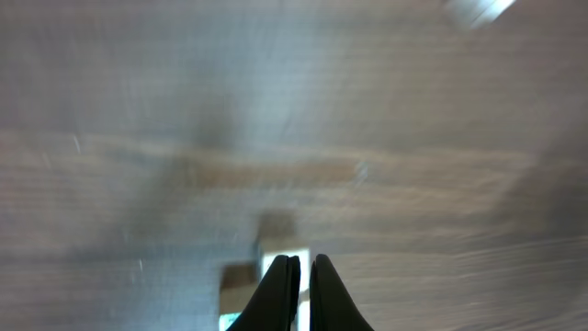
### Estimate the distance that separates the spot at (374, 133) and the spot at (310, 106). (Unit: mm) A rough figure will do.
55 millimeters

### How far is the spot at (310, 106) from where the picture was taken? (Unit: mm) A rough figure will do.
215 millimeters

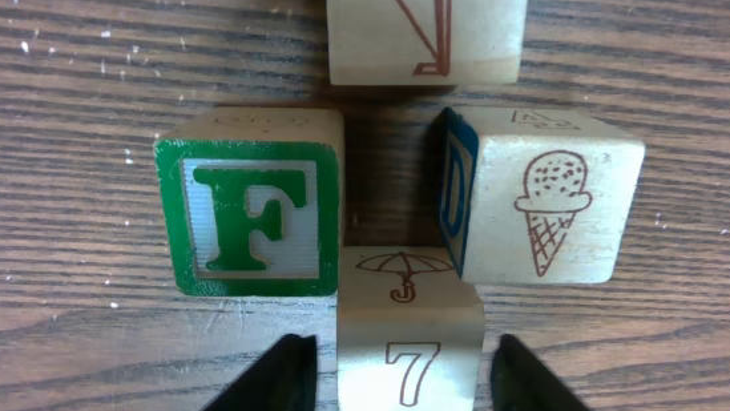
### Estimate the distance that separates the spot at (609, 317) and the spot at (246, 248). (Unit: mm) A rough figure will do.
105 millimeters

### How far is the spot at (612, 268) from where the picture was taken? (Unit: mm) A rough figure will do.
81 millimeters

